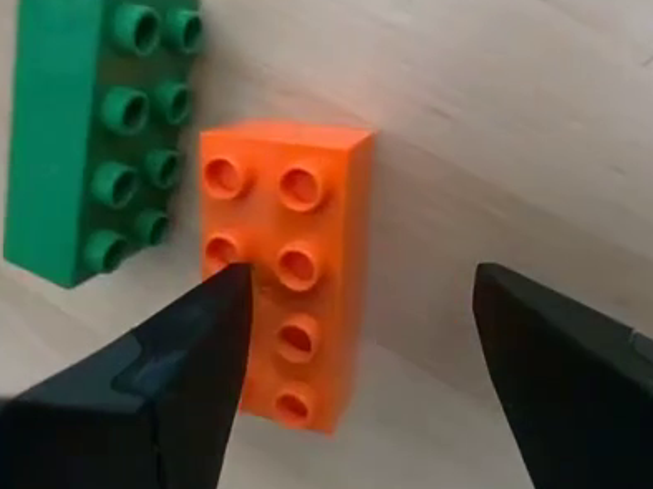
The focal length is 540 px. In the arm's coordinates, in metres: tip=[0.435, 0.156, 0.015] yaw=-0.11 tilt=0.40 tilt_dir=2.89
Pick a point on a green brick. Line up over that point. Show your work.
Green brick: pixel (101, 123)
Going straight down, the gripper lands at: (391, 262)
Offset right in the picture ≈ -0.051 m
Offset up in the picture ≈ 0.033 m
Picture right, in the arm's axes = (cos(yaw), sin(yaw)) = (cos(-0.11), sin(-0.11)) = (0.994, -0.110)
Picture up, in the arm's axes = (-sin(yaw), cos(yaw)) = (0.110, 0.994)
Move = offset right * picture right + offset up * picture up = -0.051 * (0.994, -0.110) + 0.033 * (0.110, 0.994) = (-0.047, 0.038) m
Goal = tip + move = (0.435, 0.156) + (-0.047, 0.038) = (0.388, 0.194) m
Distance to move = sqrt((-0.047)^2 + 0.038^2) = 0.060 m
Lined up already (within 0.02 m)? 0.060 >= 0.02, so no
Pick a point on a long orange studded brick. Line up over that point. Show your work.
Long orange studded brick: pixel (287, 272)
Going straight down, the gripper lands at: (391, 262)
Offset right in the picture ≈ -0.014 m
Offset up in the picture ≈ 0.006 m
Picture right, in the arm's axes = (cos(yaw), sin(yaw)) = (cos(-0.11), sin(-0.11)) = (0.994, -0.110)
Picture up, in the arm's axes = (-sin(yaw), cos(yaw)) = (0.110, 0.994)
Move = offset right * picture right + offset up * picture up = -0.014 * (0.994, -0.110) + 0.006 * (0.110, 0.994) = (-0.013, 0.008) m
Goal = tip + move = (0.435, 0.156) + (-0.013, 0.008) = (0.422, 0.164) m
Distance to move = sqrt((-0.013)^2 + 0.008^2) = 0.015 m
Lined up already (within 0.02 m)? 0.015 < 0.02, so yes
